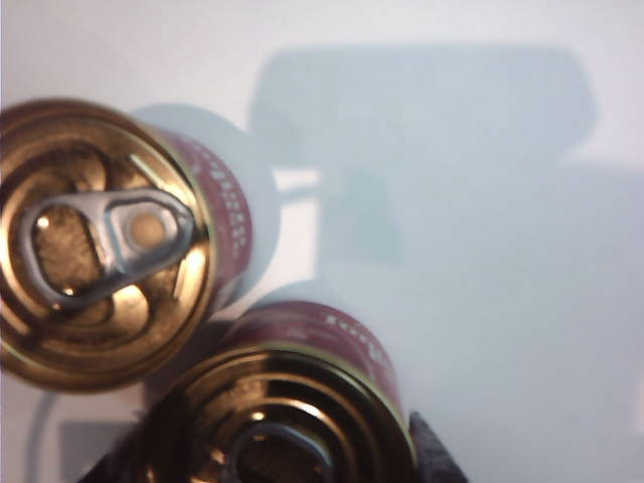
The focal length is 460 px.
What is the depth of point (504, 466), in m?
0.124
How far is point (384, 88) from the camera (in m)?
0.113
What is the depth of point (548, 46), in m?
0.110
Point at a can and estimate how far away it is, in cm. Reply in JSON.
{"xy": [126, 230], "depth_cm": 8.4}
